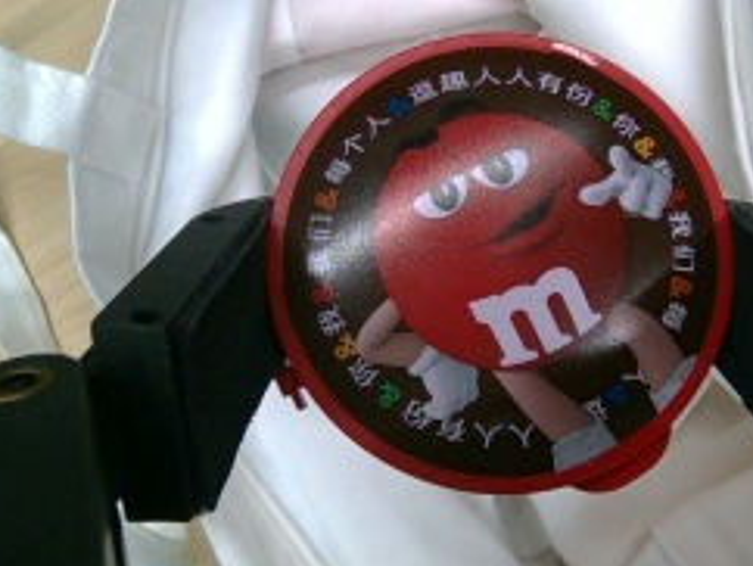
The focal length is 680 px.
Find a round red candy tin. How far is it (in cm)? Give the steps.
Pixel: (499, 241)
Edge pixels: (272, 262), (729, 262)
Apparent span = 729 - 272 = 457 px
Actual span ≈ 6.4 cm
Depth = focal length · actual span / apparent span = 680 · 6.4 / 457 = 9.5 cm
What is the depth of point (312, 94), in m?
0.272
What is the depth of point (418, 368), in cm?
8.9
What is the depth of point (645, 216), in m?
0.093
